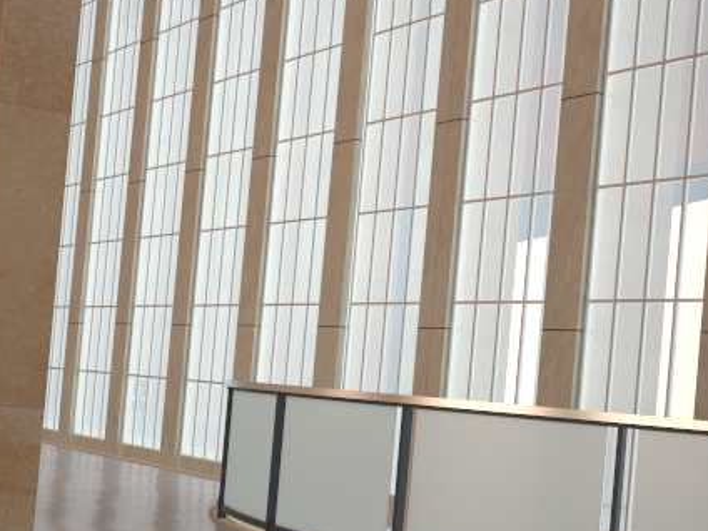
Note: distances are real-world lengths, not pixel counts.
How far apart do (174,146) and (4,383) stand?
2524 centimetres

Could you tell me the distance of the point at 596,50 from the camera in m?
22.1

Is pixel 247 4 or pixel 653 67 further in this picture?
pixel 247 4

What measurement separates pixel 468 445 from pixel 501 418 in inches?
17.8

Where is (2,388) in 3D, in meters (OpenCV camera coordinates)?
(-2.41, 0.84, 10.02)

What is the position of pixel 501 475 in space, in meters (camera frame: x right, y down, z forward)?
(1.36, 1.93, 13.55)

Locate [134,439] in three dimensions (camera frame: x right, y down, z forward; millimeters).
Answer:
(-5254, 4175, 35019)

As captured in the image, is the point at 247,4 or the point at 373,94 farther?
the point at 247,4

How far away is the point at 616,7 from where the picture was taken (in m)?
22.1

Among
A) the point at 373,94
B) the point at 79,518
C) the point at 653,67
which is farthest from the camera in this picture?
the point at 373,94

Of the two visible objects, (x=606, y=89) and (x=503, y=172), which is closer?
(x=606, y=89)

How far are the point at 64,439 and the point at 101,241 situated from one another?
5.33 meters

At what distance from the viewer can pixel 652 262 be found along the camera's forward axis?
2076 cm

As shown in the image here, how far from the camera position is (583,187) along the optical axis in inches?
865

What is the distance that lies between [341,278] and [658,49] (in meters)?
8.42

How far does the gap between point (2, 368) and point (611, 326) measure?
1276cm

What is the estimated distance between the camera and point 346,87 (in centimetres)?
2816

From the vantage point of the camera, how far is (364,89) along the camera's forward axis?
27.8 metres

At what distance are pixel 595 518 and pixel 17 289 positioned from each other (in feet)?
18.5

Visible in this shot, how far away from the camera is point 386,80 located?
27211 millimetres

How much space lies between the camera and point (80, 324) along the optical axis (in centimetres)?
3853

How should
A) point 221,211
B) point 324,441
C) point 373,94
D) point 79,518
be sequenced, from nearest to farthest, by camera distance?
point 324,441 → point 79,518 → point 373,94 → point 221,211

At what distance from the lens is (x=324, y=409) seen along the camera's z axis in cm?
1555
